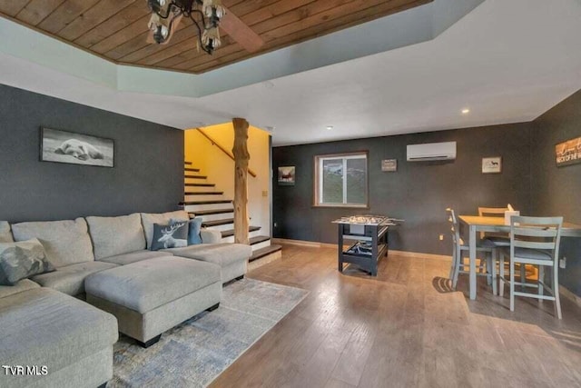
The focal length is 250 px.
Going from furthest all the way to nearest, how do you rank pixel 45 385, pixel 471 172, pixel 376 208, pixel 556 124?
1. pixel 376 208
2. pixel 471 172
3. pixel 556 124
4. pixel 45 385

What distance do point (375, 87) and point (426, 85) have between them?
495 millimetres

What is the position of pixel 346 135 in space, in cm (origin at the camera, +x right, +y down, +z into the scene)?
(109, -113, 483)

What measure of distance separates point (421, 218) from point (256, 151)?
11.2 ft

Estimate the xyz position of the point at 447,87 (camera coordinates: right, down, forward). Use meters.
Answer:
(1.60, -1.08, 2.52)

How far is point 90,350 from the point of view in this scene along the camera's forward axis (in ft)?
4.52

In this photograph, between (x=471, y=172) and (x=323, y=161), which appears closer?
(x=471, y=172)

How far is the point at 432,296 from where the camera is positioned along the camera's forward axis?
9.37 feet

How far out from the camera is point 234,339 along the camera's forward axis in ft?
6.62

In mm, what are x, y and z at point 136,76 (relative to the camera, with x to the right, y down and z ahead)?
(-1630, -1241, 2619)

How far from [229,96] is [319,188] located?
327 centimetres

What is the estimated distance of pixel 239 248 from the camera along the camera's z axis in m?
3.22

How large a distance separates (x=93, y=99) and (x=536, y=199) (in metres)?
6.12

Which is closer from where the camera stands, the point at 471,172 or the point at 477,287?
the point at 477,287

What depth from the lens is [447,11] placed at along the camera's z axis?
159cm

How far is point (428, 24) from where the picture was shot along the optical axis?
1.69 m

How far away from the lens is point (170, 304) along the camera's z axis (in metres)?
2.04

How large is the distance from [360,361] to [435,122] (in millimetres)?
3569

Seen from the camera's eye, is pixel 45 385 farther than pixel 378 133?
No

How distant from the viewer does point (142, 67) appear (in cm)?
260

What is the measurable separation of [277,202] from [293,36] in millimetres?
4186

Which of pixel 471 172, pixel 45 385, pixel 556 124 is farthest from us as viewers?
pixel 471 172

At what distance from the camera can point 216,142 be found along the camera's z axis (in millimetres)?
5340
